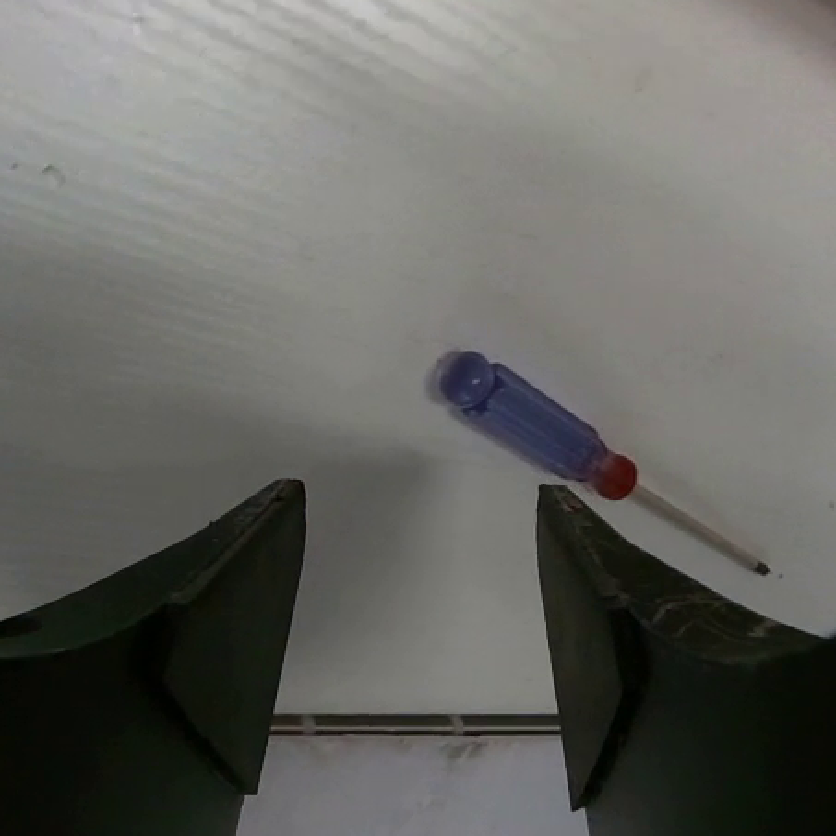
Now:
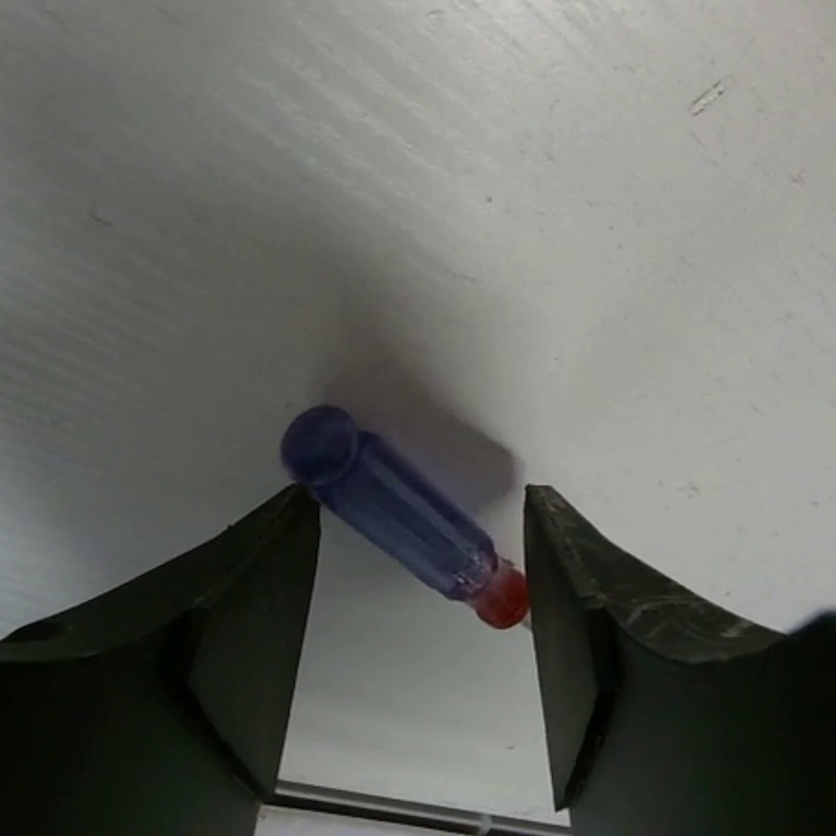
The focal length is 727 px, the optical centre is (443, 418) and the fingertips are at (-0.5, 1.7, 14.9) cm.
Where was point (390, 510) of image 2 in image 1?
[520, 414]
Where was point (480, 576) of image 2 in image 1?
[597, 459]
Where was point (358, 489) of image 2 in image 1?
[496, 402]
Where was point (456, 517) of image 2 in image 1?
[572, 417]
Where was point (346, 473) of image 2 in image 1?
[494, 387]
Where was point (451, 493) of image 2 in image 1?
[560, 400]
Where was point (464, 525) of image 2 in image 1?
[579, 422]
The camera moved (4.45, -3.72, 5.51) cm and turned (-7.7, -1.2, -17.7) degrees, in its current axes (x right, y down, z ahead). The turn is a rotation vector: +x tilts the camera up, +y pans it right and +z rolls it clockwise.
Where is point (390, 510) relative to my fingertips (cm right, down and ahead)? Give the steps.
Same point in image 1: (520, 414)
Lens distortion: small
Without the rotation = (520, 414) rotated by (7.7, 1.2, 17.7) degrees = (548, 343)
Shift in y = 343 - 510 = -167 px
Pixels from centre = 343 - 418 = -75 px
Depth = (focal length * move down - pixels from centre * move ahead) / shift = (727 * (-3.72) - (-75) * 5.51) / (-167) = (-2704.44 - (-413.25)) / (-167) = -2291.19 / (-167) = 13.7 cm
Right of the camera = (x - centre x) * depth / focal length = (390 - 443) * 13.7 / 727 = -1.0 cm
Down from the camera = (y - centre y) * depth / focal length = (510 - 418) * 13.7 / 727 = 1.7 cm
Offset = (right, down, depth) - fingertips = (-1.0, 1.7, 13.7) - (-0.5, 1.7, 14.9) = (-0.5, 0.0, -1.2) cm
Would closing now pinch that exact spot? yes
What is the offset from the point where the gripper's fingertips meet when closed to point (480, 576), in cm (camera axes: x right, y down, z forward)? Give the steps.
Same point in image 1: (597, 459)
Lens distortion: small
Without the rotation = (597, 459) rotated by (7.7, 1.2, 17.7) degrees = (607, 410)
Shift in y = 410 - 576 = -166 px
Pixels from centre = 410 - 418 = -8 px
Depth = (focal length * move down - pixels from centre * move ahead) / shift = (727 * (-3.72) - (-8) * 5.51) / (-166) = (-2704.44 - (-44.08)) / (-166) = -2660.36 / (-166) = 16.0 cm
Right of the camera = (x - centre x) * depth / focal length = (480 - 443) * 16.0 / 727 = 0.8 cm
Down from the camera = (y - centre y) * depth / focal length = (576 - 418) * 16.0 / 727 = 3.5 cm
Offset = (right, down, depth) - fingertips = (0.8, 3.5, 16.0) - (-0.5, 1.7, 14.9) = (1.3, 1.8, 1.1) cm
Would closing now pinch that exact spot? no
